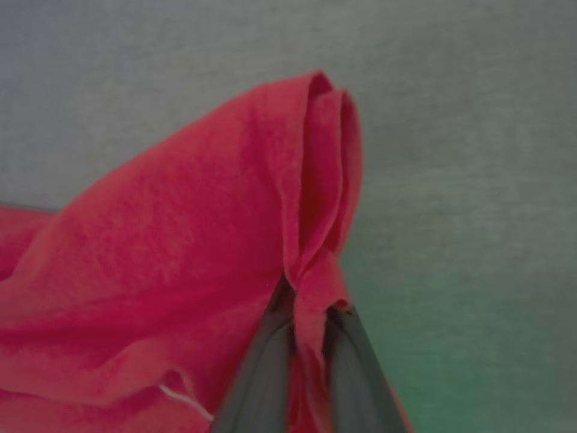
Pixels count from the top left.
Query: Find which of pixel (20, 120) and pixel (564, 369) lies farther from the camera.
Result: Pixel (20, 120).
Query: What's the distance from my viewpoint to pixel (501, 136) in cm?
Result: 11.0 cm.
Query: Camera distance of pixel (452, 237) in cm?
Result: 10.9 cm.
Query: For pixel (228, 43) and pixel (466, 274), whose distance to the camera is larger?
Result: Pixel (228, 43).
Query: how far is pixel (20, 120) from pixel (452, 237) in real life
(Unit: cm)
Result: 21.9 cm.
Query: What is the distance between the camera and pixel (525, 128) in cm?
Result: 10.9 cm.
